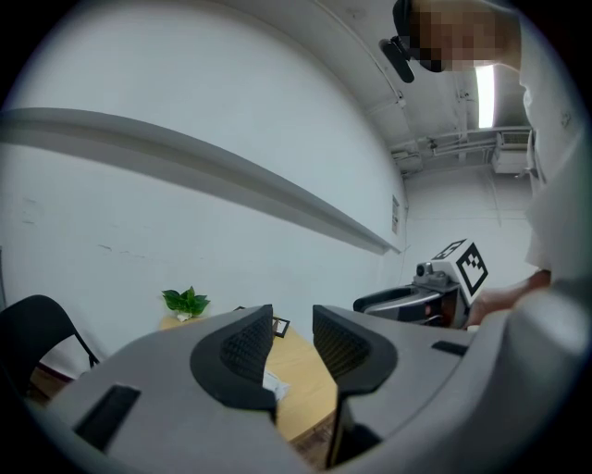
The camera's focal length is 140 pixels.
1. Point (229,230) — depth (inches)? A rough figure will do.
26 in.
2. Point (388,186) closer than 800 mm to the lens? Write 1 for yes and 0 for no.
0
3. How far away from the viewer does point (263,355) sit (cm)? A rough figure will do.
9 cm.
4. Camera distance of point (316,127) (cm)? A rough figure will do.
83 cm.
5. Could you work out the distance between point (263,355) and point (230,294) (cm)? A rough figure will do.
70 cm.
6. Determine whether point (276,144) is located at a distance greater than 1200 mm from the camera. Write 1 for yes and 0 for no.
0
